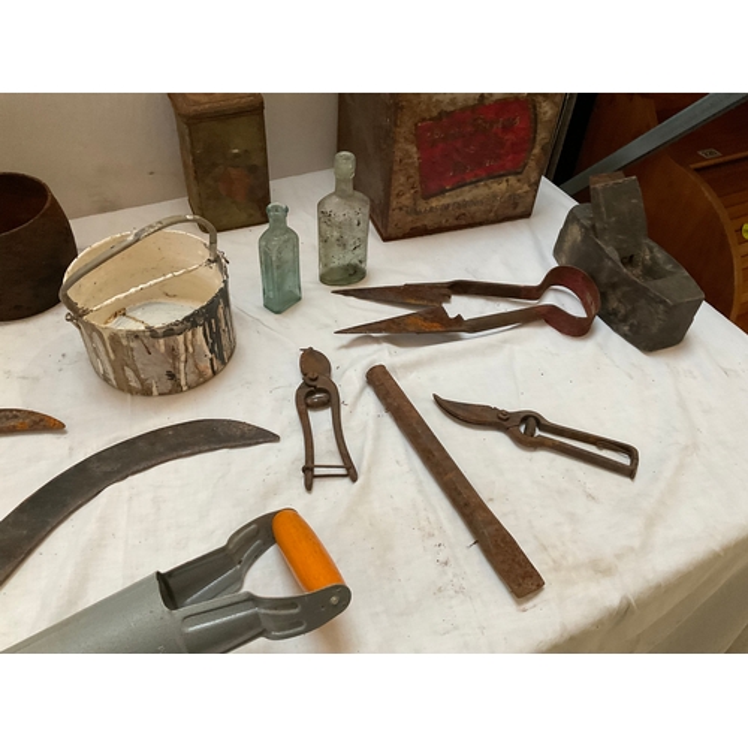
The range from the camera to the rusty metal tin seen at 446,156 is 1.31 meters.
